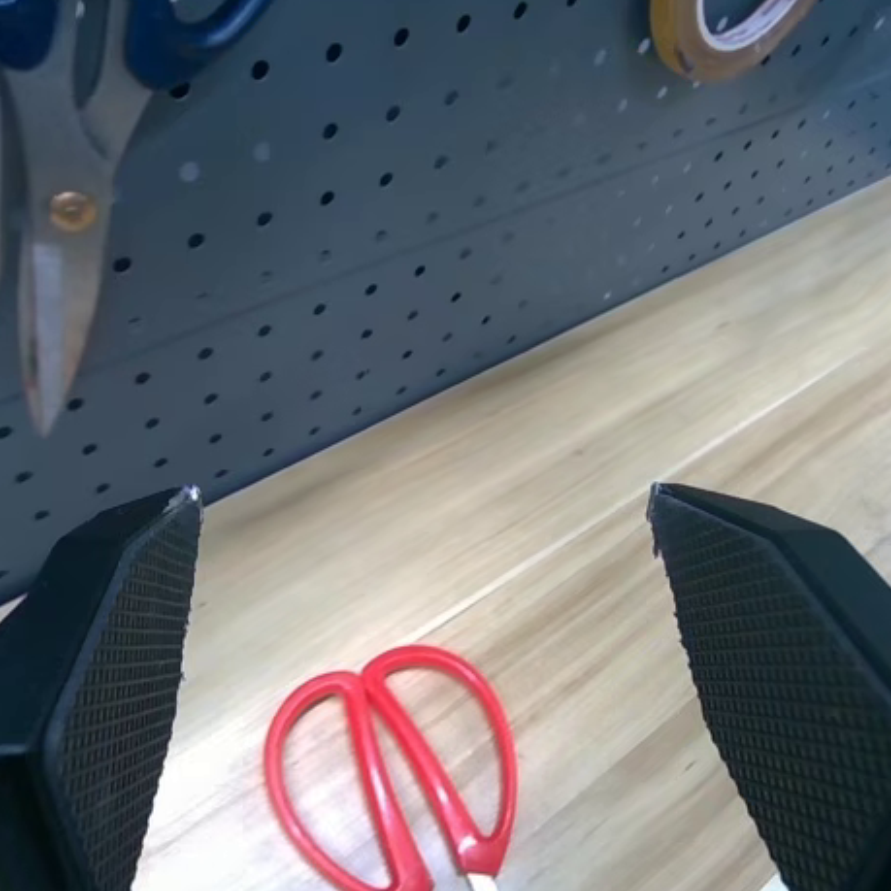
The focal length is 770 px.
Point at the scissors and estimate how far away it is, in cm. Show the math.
Location: (363, 690)
Edges: (266, 773), (517, 773)
Size in the image = 517 - 266 = 251 px
True size: about 8.8 cm
Distance = focal length * true size / size in the image = 770 * 8.8 / 251 = 27.0 cm
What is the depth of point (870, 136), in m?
0.48
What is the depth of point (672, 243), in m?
0.43
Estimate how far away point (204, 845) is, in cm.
25.6
